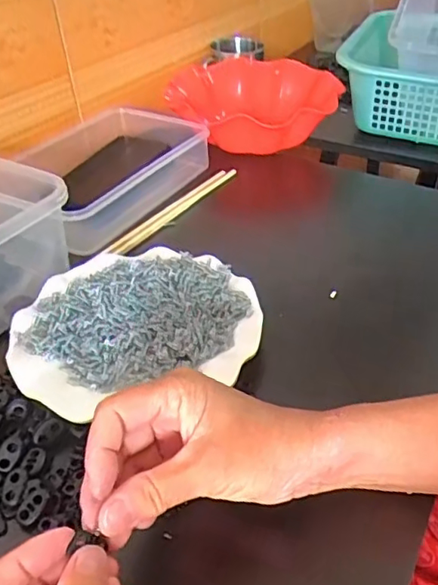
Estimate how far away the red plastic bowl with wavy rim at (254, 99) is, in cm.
77.4
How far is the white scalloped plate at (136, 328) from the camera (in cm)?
43.7
